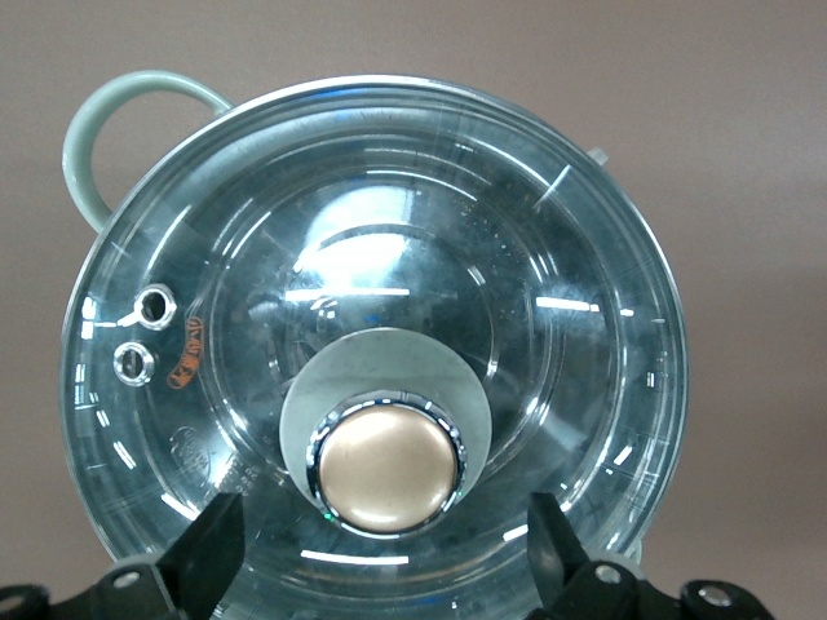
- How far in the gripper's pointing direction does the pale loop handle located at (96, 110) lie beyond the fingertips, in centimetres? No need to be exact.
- ~3 centimetres
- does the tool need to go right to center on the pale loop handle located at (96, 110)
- No
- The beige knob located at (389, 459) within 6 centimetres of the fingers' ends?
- Yes
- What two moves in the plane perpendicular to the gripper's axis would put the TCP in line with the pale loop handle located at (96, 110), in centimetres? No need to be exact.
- 11 centimetres left, 14 centimetres up
